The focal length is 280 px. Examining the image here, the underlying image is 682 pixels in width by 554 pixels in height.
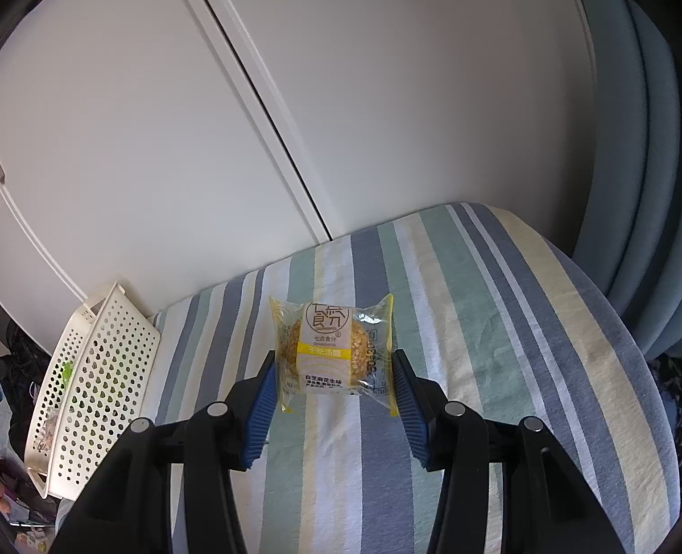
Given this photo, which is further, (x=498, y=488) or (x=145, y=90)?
(x=145, y=90)

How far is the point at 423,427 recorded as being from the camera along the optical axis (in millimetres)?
69

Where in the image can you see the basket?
(100, 371)

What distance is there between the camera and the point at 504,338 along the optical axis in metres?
0.16

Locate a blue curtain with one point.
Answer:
(640, 170)

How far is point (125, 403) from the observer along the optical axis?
0.21 meters

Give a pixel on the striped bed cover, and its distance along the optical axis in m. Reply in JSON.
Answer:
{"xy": [493, 327], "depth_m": 0.171}

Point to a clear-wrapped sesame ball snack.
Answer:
[332,344]

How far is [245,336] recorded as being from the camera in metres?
0.25

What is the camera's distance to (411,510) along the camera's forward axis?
109mm

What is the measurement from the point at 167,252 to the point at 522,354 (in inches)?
14.76

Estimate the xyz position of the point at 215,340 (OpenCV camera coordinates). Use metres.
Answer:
(-0.133, 0.066, 0.266)

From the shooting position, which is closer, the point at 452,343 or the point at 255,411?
the point at 255,411

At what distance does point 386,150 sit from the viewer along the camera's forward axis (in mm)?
249

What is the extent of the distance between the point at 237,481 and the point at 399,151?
12.65 inches

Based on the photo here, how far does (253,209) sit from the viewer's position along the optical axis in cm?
27.8

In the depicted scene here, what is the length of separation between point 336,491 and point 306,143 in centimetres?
28.0

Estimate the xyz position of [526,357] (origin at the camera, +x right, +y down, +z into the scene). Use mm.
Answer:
(122, 51, 146)

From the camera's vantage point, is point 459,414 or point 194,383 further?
point 194,383

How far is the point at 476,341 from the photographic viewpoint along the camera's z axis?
170mm

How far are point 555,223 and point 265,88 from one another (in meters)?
0.41
